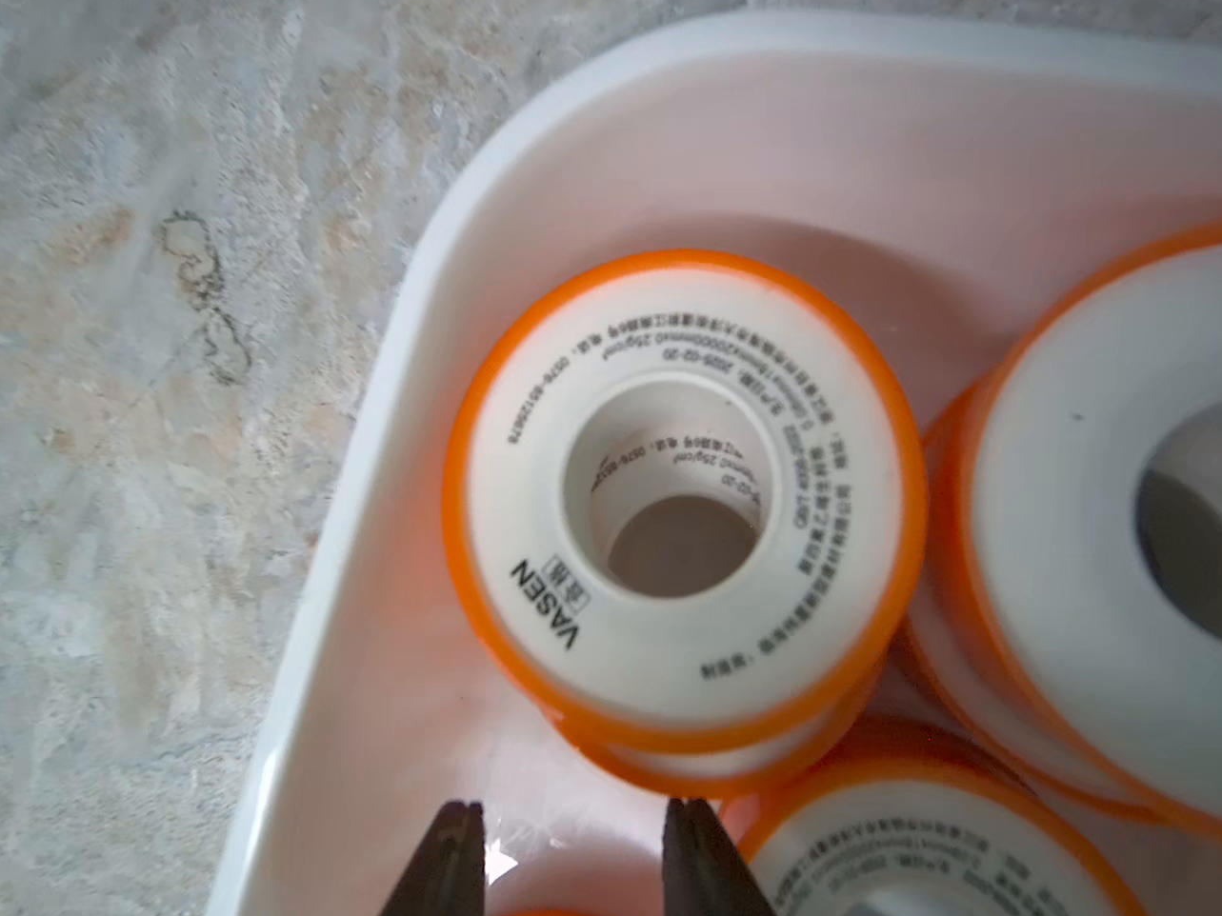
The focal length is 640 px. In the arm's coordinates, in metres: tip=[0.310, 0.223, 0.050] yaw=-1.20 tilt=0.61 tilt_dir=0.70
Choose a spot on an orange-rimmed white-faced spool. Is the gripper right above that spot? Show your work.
Orange-rimmed white-faced spool: at (593, 568)
Where the gripper would land: (616, 736)
Offset right in the image ~ 0.006 m (measured parallel to the ground, though from here the point appears left of the landing spot)
Offset up in the image ~ 0.036 m
Image right, in the arm's axes = (cos(yaw), sin(yaw)) = (cos(-1.20), sin(-1.20)) = (0.362, -0.932)
Image up, in the arm's axes = (-sin(yaw), cos(yaw)) = (0.932, 0.362)
Move = offset right * image right + offset up * image up = 0.006 * (0.362, -0.932) + 0.036 * (0.932, 0.362) = (0.036, 0.007) m
Target = tip + move = (0.310, 0.223) + (0.036, 0.007) = (0.346, 0.230) m
Length of the move = sqrt(0.036**2 + 0.007**2) = 0.037 m
Lined up (within 0.02 m)? 0.037 >= 0.02, so no
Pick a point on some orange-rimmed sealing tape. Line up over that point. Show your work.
Orange-rimmed sealing tape: at (950, 529)
Where the gripper would land: (616, 736)
Offset right in the image ~ 0.055 m
Offset up in the image ~ 0.042 m
Image right, in the arm's axes = (cos(yaw), sin(yaw)) = (cos(-1.20), sin(-1.20)) = (0.362, -0.932)
Image up, in the arm's axes = (-sin(yaw), cos(yaw)) = (0.932, 0.362)
Move = offset right * image right + offset up * image up = 0.055 * (0.362, -0.932) + 0.042 * (0.932, 0.362) = (0.059, -0.036) m
Target = tip + move = (0.310, 0.223) + (0.059, -0.036) = (0.369, 0.187) m
Length of the move = sqrt(0.059**2 + (-0.036)**2) = 0.069 m
Lined up before moving (within 0.02 m)? 0.069 >= 0.02, so no
